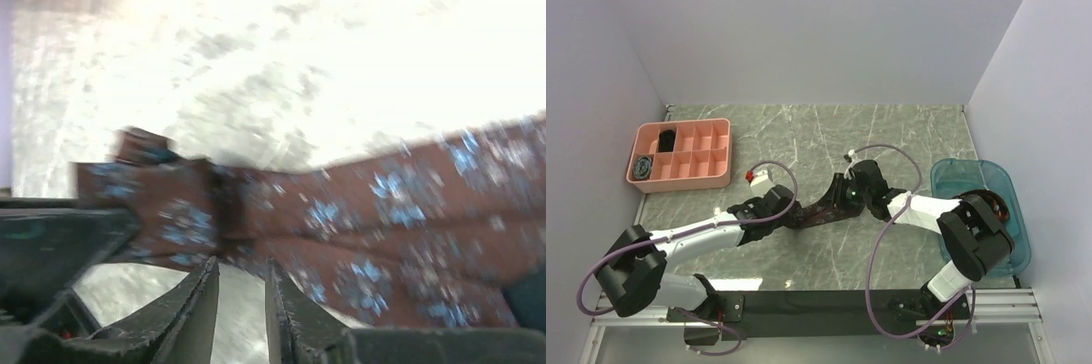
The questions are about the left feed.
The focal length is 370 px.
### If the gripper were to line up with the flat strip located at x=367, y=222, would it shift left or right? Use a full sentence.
The flat strip located at x=367, y=222 lies to the gripper's right.

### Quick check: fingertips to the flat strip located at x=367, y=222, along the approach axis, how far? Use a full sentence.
Measured along the approach axis, the fingertips are short of the flat strip located at x=367, y=222 by 1.2 in.

